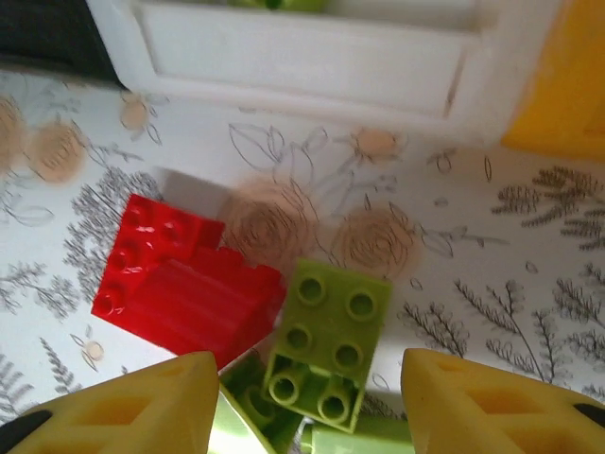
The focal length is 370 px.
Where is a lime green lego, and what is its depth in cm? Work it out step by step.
Position in the image: (328, 333)
Endpoints: (306, 415), (345, 270)
Span in the image = sqrt((345 - 306)^2 + (415 - 270)^2) = 150 px
True span ≈ 4.6 cm
Depth = focal length * true span / span in the image = 370 * 4.6 / 150 = 11.3 cm
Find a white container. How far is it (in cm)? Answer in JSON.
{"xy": [440, 66], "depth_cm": 9.0}
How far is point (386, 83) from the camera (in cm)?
9.7
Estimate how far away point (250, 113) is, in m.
0.15
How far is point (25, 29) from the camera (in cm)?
12.4
